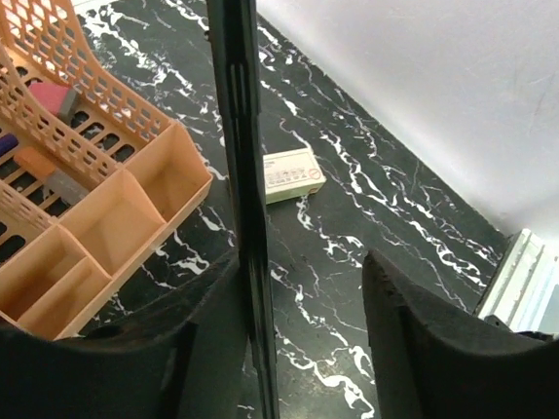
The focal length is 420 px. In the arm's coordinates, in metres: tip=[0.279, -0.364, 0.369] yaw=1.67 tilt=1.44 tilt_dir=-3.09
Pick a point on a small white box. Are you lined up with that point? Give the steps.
Small white box: pixel (295, 179)
Where the gripper would land if lowered vertically: (183, 389)
Error right in the picture: about 0.099 m
Error up in the picture: about 0.255 m
Picture right, in the arm's axes = (cos(yaw), sin(yaw)) = (cos(1.67), sin(1.67)) = (-0.099, 0.995)
Picture up, in the arm's axes = (-sin(yaw), cos(yaw)) = (-0.995, -0.099)
Move = error right * picture right + error up * picture up = 0.099 * (-0.099, 0.995) + 0.255 * (-0.995, -0.099) = (-0.264, 0.073) m
Goal = tip + move = (0.279, -0.364) + (-0.264, 0.073) = (0.015, -0.291) m
Length of the move = sqrt((-0.264)^2 + 0.073^2) = 0.274 m
Lined up (within 0.02 m)? 0.274 >= 0.02, so no
